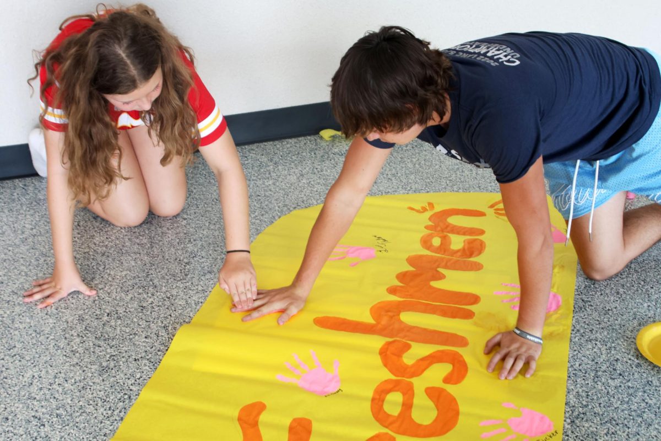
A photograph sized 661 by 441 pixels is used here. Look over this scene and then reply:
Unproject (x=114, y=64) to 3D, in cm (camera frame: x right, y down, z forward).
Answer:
(-36, -26, 98)

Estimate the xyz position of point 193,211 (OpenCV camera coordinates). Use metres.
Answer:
(-0.38, -0.02, 1.64)

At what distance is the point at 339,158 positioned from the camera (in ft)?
6.32

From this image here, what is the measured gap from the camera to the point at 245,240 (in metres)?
1.24

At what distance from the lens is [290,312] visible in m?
1.20

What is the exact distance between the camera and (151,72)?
3.37ft

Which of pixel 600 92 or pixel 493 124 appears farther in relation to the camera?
pixel 600 92

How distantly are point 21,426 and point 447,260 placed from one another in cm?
91

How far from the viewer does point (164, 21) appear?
179cm

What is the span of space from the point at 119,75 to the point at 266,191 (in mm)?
784

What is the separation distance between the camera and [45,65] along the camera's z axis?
1.09m

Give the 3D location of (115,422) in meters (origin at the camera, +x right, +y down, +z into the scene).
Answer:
(-0.36, 0.34, 1.00)

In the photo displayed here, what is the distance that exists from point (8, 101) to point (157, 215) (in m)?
0.62

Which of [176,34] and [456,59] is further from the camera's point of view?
[176,34]

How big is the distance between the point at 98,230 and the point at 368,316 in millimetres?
795

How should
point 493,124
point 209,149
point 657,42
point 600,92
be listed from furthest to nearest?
1. point 657,42
2. point 209,149
3. point 600,92
4. point 493,124

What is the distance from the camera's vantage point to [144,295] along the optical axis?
52.1 inches

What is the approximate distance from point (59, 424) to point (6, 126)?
45.1 inches

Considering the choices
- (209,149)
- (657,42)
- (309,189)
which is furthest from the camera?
(657,42)

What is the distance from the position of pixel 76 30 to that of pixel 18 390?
67 cm

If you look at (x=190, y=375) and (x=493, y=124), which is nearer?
(x=493, y=124)

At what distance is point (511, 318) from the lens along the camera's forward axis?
3.87 ft

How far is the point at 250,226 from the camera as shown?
1552 mm
